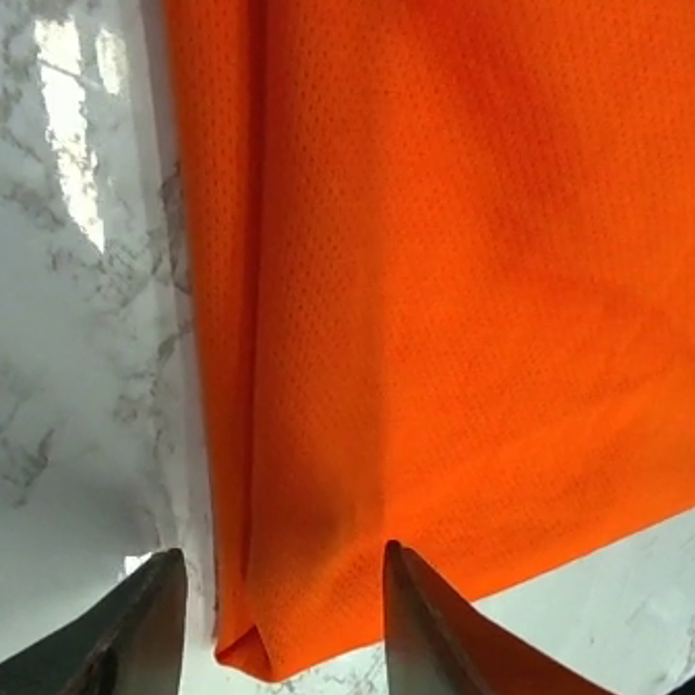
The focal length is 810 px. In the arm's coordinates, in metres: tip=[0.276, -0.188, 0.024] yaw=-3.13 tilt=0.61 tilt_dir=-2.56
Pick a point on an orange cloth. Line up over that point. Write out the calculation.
Orange cloth: at (559, 247)
Spot straight below the gripper: (263, 552)
Gap right in the image: about 0.062 m
Gap up in the image: about 0.050 m
Image right, in the arm's axes = (cos(yaw), sin(yaw)) = (cos(-3.13), sin(-3.13)) = (-1.000, -0.012)
Image up, in the arm's axes = (-sin(yaw), cos(yaw)) = (0.012, -1.000)
Move = gap right * image right + gap up * image up = 0.062 * (-1.000, -0.012) + 0.050 * (0.012, -1.000) = (-0.061, -0.051) m
New position = tip + move = (0.276, -0.188) + (-0.061, -0.051) = (0.215, -0.239) m
Distance to move = sqrt((-0.061)^2 + (-0.051)^2) = 0.080 m
Already lined up (within 0.02 m)? 0.080 >= 0.02, so no
